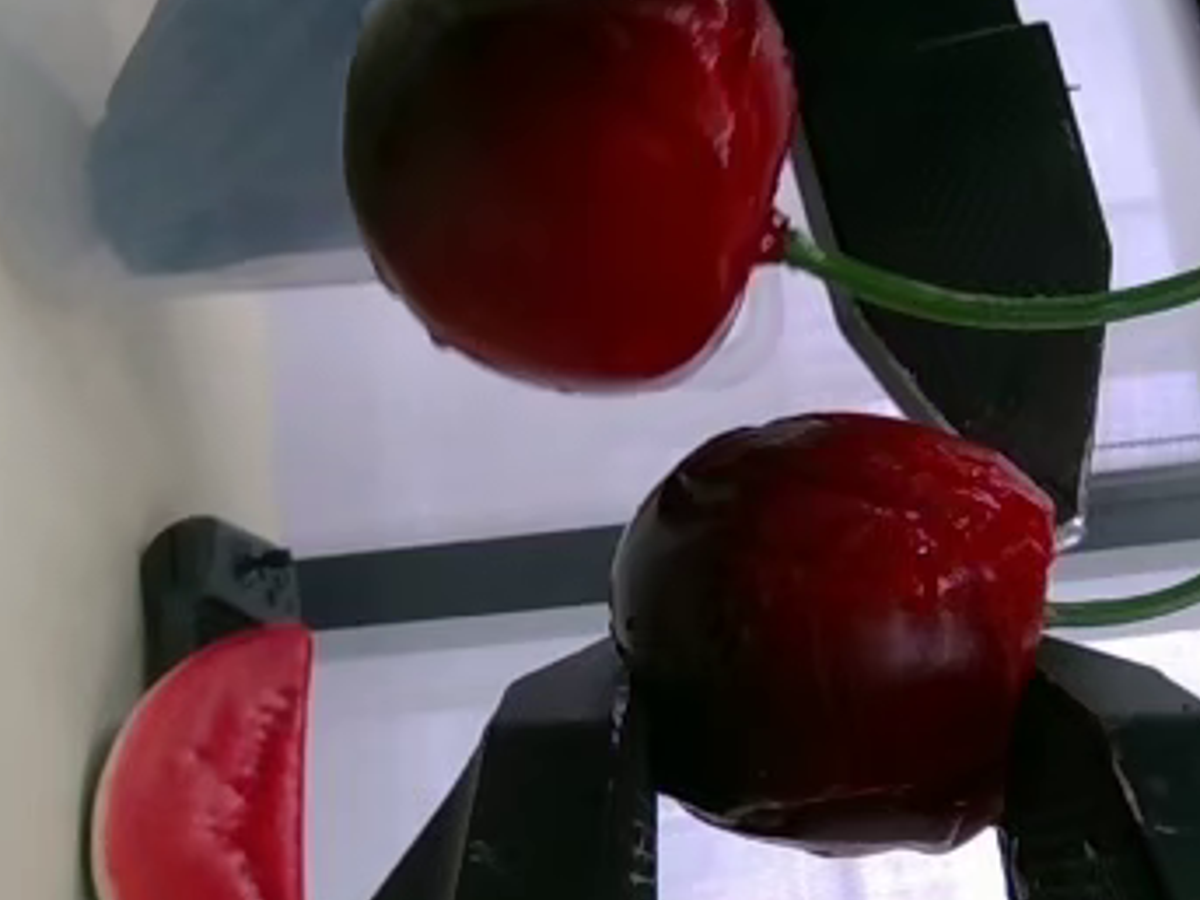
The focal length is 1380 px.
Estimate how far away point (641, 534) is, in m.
0.09
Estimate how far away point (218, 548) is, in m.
0.51
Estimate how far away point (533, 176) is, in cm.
9.1
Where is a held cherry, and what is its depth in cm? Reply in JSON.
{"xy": [834, 625], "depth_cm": 8.4}
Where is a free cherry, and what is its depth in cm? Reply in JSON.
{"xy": [572, 148], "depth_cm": 9.0}
